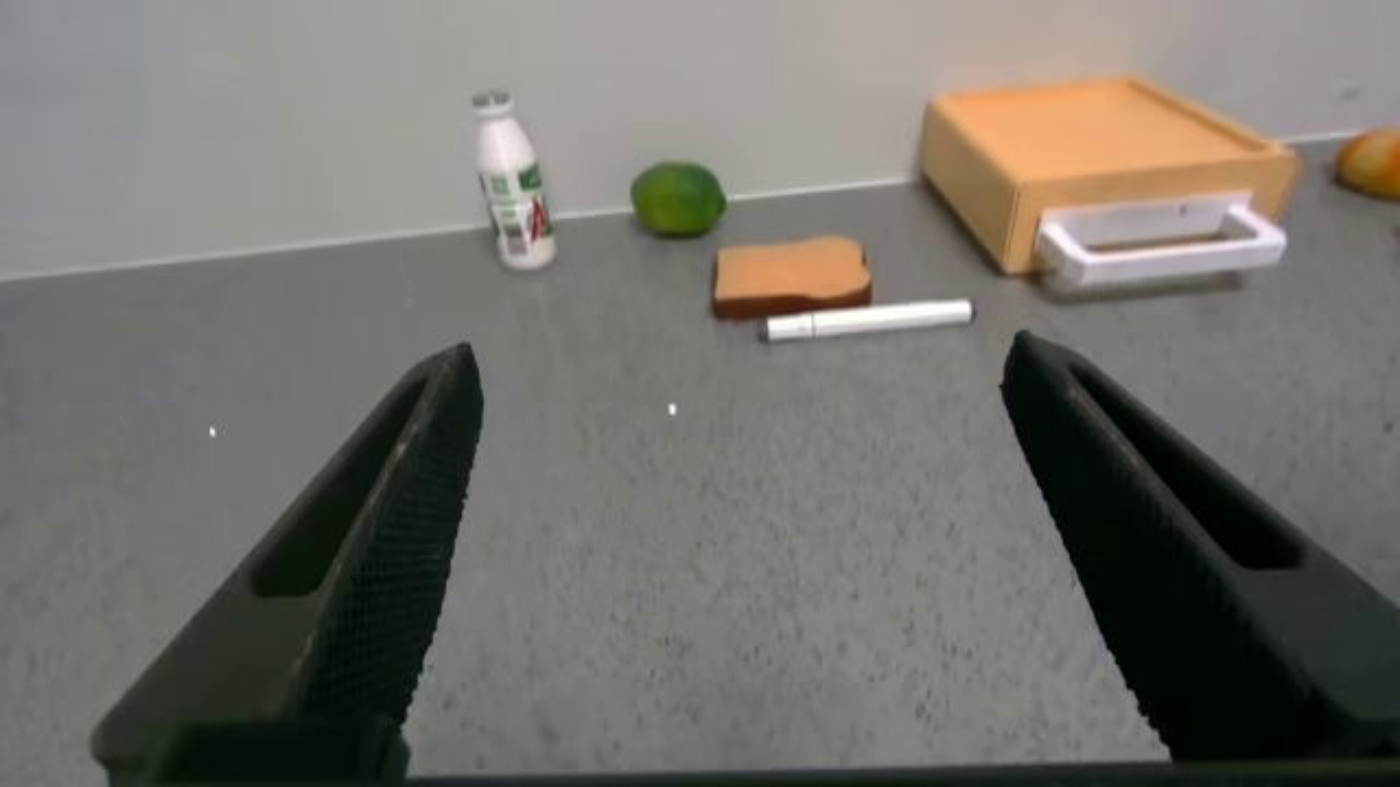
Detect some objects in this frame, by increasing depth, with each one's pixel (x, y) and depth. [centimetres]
1. wooden box: [1103, 180]; 48.9 cm
2. white marker: [838, 322]; 49.1 cm
3. bread slice: [817, 272]; 52.9 cm
4. white plastic bottle: [506, 160]; 56.3 cm
5. green lime: [668, 197]; 61.7 cm

